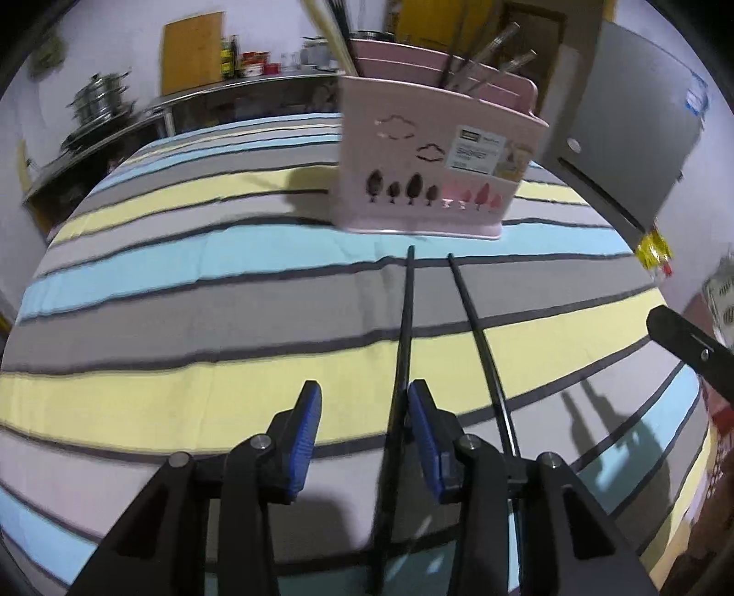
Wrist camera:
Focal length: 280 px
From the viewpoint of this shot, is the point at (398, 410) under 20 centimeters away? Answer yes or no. Yes
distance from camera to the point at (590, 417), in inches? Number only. 4.9
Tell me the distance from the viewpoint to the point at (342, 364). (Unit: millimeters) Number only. 135
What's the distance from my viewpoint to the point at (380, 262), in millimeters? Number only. 178
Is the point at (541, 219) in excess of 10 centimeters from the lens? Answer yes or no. Yes
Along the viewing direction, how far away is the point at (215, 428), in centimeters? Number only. 10.7
